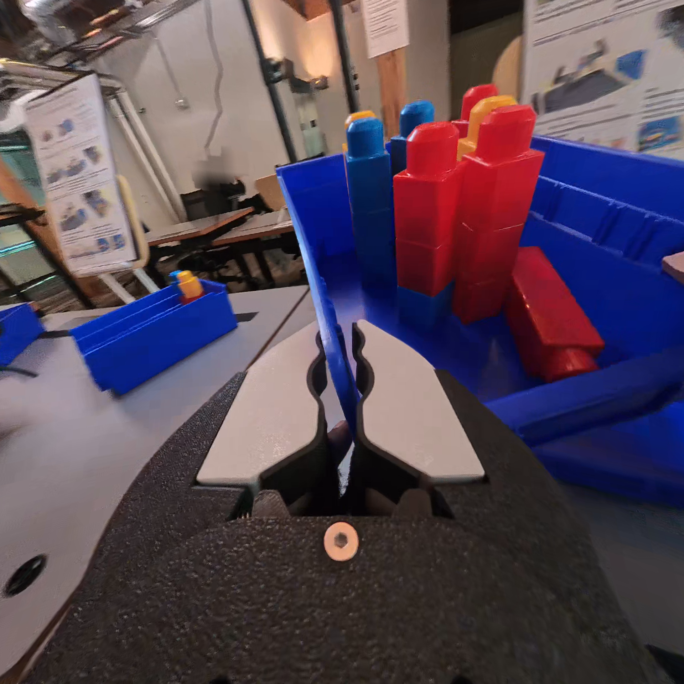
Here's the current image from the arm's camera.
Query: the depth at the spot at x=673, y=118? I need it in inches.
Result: 15.1 in.
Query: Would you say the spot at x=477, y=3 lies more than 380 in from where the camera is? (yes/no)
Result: No.
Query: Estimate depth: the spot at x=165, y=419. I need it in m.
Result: 0.460 m.
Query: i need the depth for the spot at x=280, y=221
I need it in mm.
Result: 1941 mm.
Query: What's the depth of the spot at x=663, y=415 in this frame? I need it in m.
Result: 0.255 m.
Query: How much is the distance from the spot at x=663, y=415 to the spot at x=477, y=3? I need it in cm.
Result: 745.1 cm.
